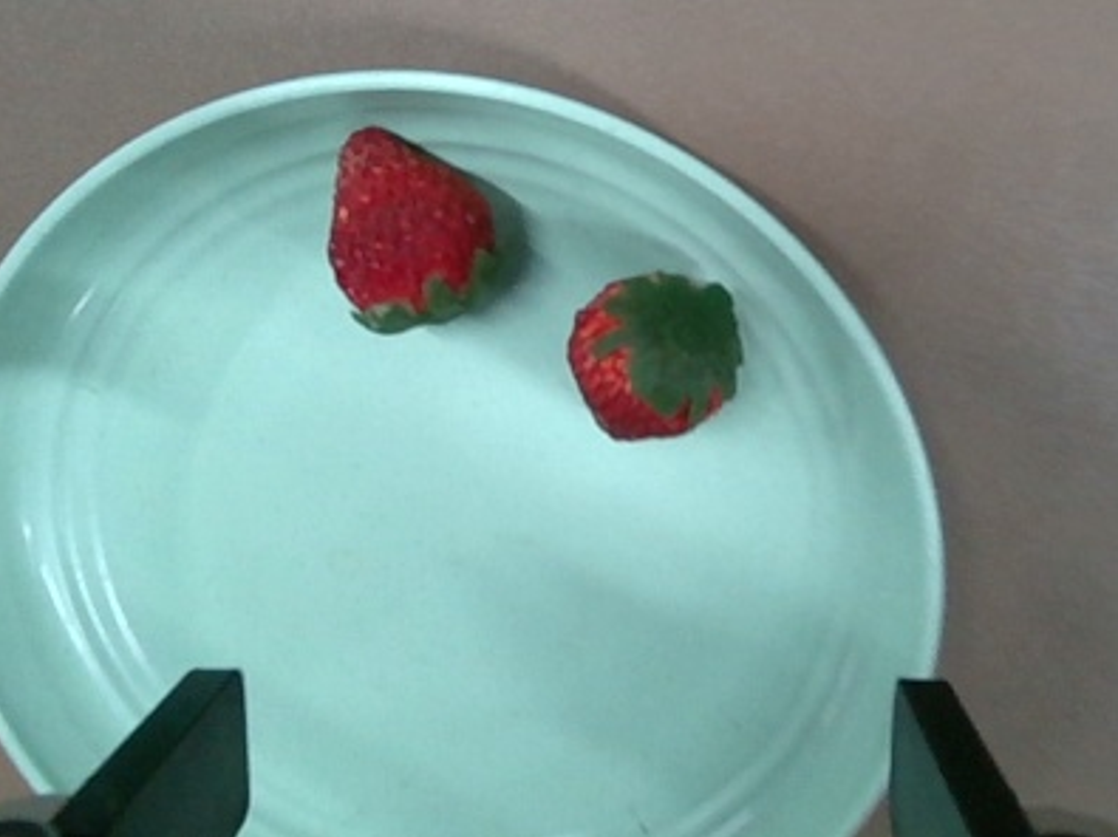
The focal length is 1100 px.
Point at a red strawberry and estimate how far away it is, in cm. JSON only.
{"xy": [652, 343], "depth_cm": 19.6}
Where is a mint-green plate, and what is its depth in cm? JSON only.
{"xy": [570, 674], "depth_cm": 23.9}
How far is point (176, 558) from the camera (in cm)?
23.7
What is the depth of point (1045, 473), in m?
0.226
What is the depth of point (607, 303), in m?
0.204
